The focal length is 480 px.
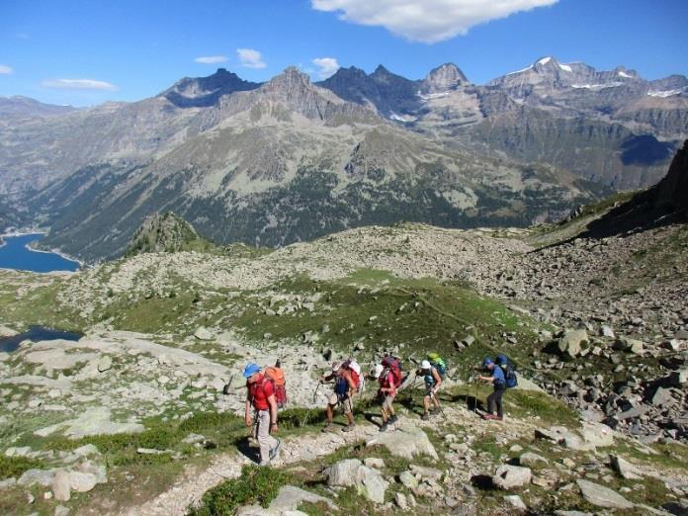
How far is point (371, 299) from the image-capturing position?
158ft

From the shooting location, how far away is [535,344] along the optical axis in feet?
113

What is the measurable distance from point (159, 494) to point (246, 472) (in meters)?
2.59

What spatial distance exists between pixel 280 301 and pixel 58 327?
39.3 m

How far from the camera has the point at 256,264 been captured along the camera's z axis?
250 feet

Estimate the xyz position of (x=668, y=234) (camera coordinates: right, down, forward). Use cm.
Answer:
(3577, -256, 5300)

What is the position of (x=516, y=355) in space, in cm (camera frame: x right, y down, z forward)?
(1212, 684, 3381)

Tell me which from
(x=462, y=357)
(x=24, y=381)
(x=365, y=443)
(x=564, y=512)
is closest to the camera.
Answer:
(x=564, y=512)

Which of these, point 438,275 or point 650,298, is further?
point 438,275

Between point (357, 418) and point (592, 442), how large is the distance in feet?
32.5

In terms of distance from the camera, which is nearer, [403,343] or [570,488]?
[570,488]

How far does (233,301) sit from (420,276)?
2353 centimetres

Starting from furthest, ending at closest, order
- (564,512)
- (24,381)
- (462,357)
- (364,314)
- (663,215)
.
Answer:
(663,215) > (364,314) > (462,357) > (24,381) > (564,512)

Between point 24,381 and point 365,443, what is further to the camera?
point 24,381

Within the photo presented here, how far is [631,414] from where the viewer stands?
25.5 m

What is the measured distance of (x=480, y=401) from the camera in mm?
24359

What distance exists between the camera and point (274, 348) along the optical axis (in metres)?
44.0

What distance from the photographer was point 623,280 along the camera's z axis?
46.8m

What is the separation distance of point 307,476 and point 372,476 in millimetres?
2196

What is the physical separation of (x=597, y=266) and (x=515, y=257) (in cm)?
1572

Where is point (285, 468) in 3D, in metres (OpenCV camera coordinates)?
(-2.03, 7.24, 16.58)

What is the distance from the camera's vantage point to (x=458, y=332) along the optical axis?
3725 centimetres

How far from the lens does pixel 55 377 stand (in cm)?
3328
